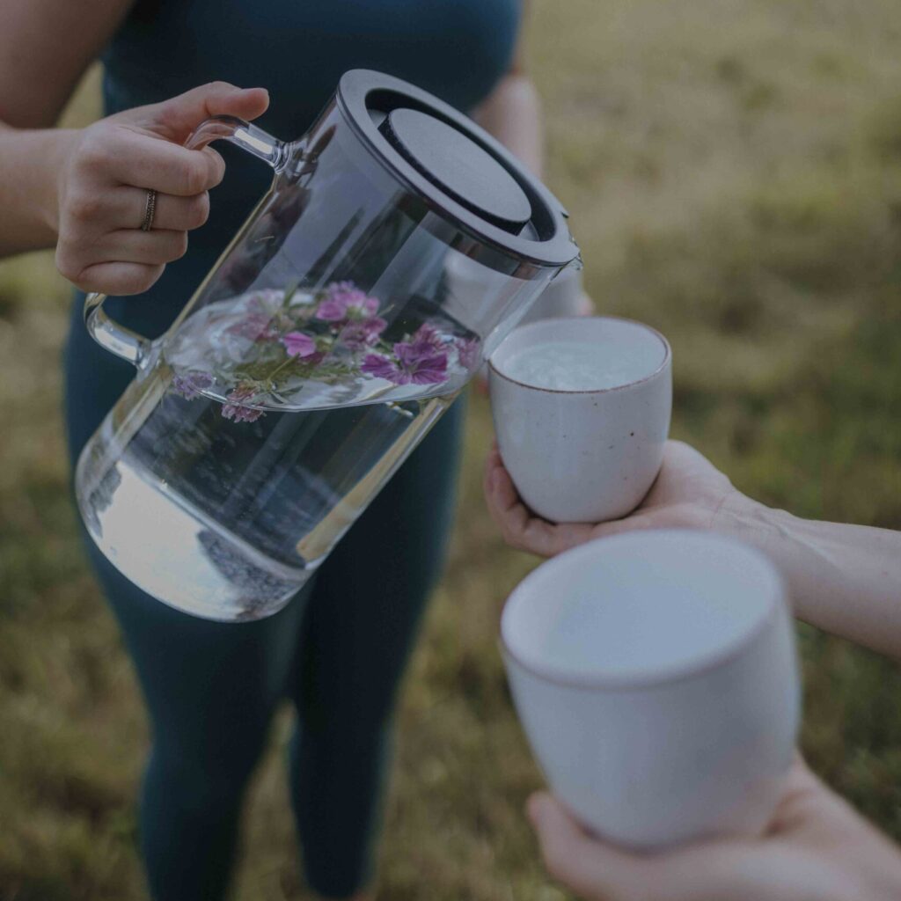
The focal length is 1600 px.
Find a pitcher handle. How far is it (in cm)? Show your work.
Position in the image: (195, 141)
Endpoints: (104, 347), (252, 124)
Apparent span = √((252 - 104)² + (347 - 124)²) = 268 px
Physical span ≈ 10.4 cm
Distance = focal length × physical span / apparent span = 1600 × 10.4 / 268 = 62.1 cm
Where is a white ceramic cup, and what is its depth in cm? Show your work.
Position in the image: (658, 684)
Endpoints: (601, 540), (712, 835)
Apparent span = √((712 - 601)² + (835 - 540)²) = 315 px
Physical span ≈ 9.5 cm
Distance = focal length × physical span / apparent span = 1600 × 9.5 / 315 = 48.3 cm
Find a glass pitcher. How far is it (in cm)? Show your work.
Position in the image: (314, 345)
Endpoints: (139, 584), (477, 128)
Apparent span = √((477 - 139)² + (584 - 128)²) = 568 px
Physical span ≈ 22.4 cm
Distance = focal length × physical span / apparent span = 1600 × 22.4 / 568 = 63.1 cm
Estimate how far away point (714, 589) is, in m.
0.51
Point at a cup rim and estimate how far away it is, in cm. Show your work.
Position in the image: (659, 672)
Endpoints: (501, 650), (788, 604)
Apparent span = √((788 - 501)² + (650 - 604)²) = 291 px
Physical span ≈ 8.4 cm
Distance = focal length × physical span / apparent span = 1600 × 8.4 / 291 = 46.2 cm
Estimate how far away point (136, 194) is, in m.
0.59
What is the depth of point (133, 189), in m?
0.59
